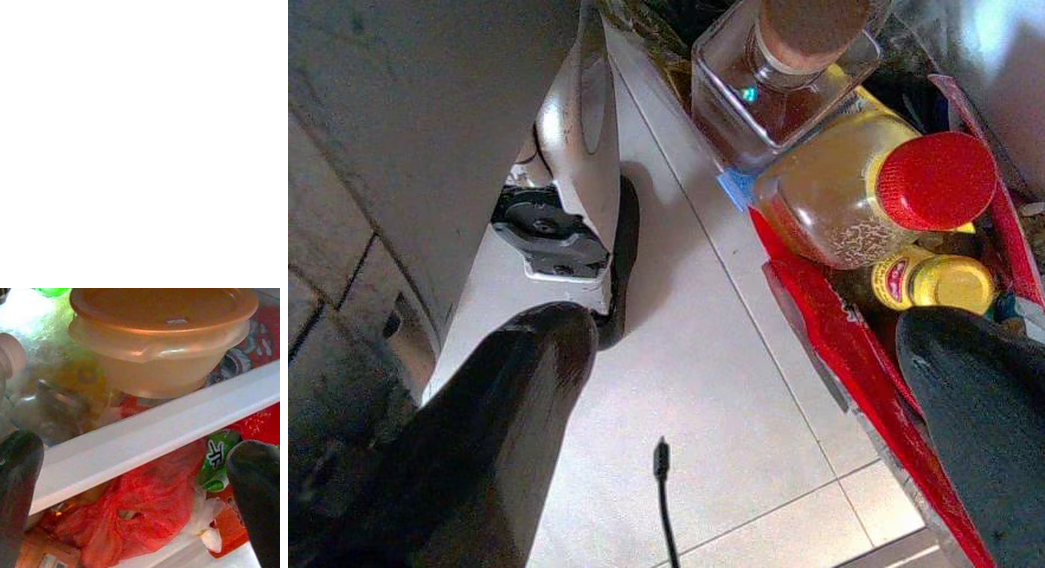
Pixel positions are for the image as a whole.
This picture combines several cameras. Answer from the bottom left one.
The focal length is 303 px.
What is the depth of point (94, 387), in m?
0.33
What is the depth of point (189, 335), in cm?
17.7
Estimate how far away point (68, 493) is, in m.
0.17
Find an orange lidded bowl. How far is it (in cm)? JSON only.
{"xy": [162, 322], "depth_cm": 18.0}
